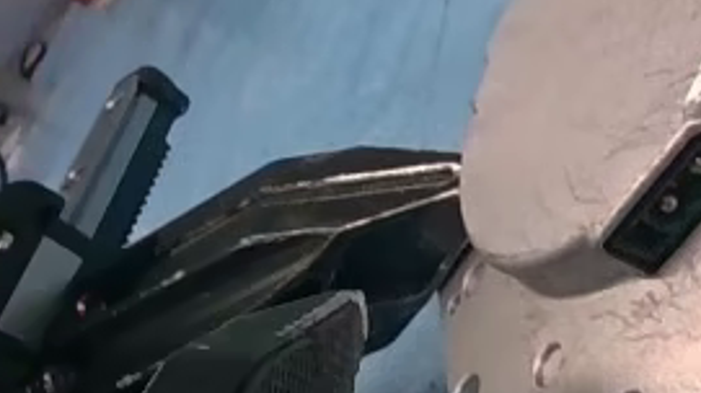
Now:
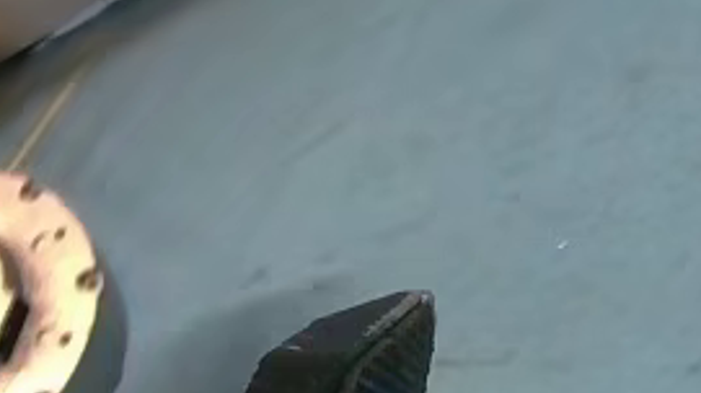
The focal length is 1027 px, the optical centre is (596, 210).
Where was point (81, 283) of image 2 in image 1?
moved
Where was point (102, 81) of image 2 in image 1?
out of view
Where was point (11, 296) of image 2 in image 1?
moved
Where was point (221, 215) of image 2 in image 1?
out of view
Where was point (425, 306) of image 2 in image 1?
on the gripper
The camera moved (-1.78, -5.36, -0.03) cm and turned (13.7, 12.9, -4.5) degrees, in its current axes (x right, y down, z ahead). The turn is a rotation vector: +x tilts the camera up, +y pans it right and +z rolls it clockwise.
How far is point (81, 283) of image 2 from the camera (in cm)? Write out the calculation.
Same point in image 1: it moved, so can't triangulate
Depth: about 23.7 cm
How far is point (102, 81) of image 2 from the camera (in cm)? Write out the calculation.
Same point in image 1: out of view, so can't triangulate
Depth: about 64.5 cm
